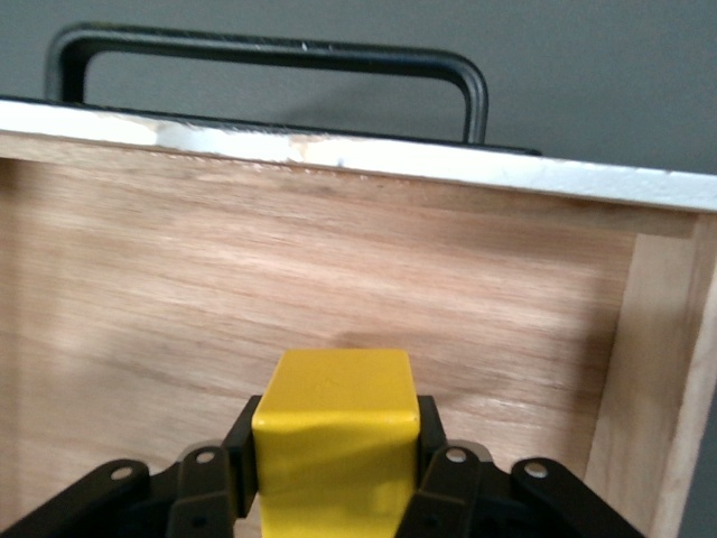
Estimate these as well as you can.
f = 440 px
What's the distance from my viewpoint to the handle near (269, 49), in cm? ~15.0 centimeters
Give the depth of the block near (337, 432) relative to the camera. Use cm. ~12.6 centimeters
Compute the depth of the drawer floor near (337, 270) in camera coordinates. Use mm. ~191 millimeters
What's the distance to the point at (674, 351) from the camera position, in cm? ~14.5 centimeters
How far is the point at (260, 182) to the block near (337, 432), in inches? ~3.4 inches
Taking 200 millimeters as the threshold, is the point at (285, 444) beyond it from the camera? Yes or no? no
